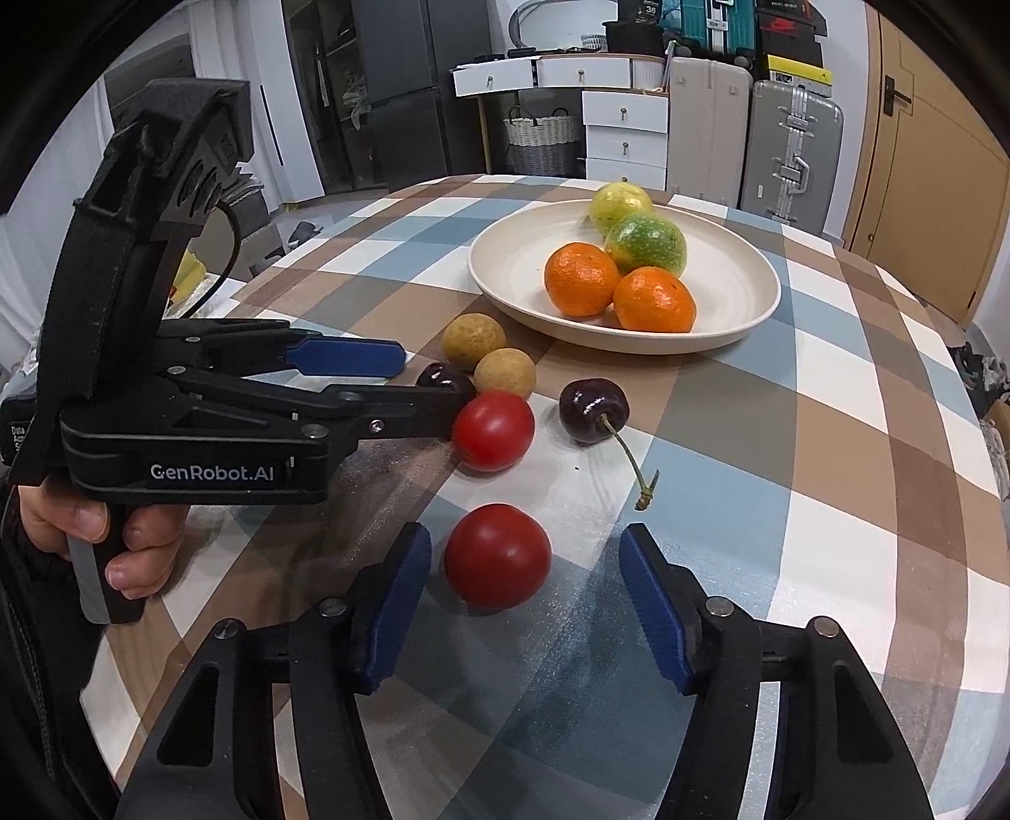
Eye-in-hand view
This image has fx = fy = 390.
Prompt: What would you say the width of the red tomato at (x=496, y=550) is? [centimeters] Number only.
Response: 3.3

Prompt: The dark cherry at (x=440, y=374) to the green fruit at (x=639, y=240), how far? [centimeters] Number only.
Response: 14.2

